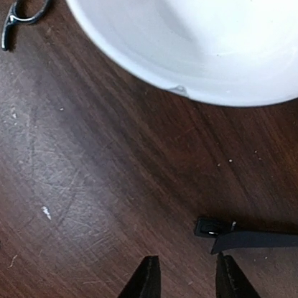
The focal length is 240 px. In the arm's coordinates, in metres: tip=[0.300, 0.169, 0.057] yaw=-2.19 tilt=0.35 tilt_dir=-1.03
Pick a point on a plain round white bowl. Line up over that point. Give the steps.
Plain round white bowl: at (217, 30)
Spot straight below the gripper: (176, 220)
Error right in the image ≈ 0.023 m
Error up in the image ≈ 0.107 m
Image right, in the arm's axes = (cos(yaw), sin(yaw)) = (cos(-2.19), sin(-2.19)) = (-0.580, -0.814)
Image up, in the arm's axes = (-sin(yaw), cos(yaw)) = (0.814, -0.580)
Move = error right × image right + error up × image up = 0.023 × (-0.580, -0.814) + 0.107 × (0.814, -0.580) = (0.074, -0.081) m
New position = tip + move = (0.300, 0.169) + (0.074, -0.081) = (0.374, 0.088) m
Length of the move = √(0.074² + (-0.081)²) = 0.110 m
Already lined up (within 0.02 m)? 0.110 ≥ 0.02, so no
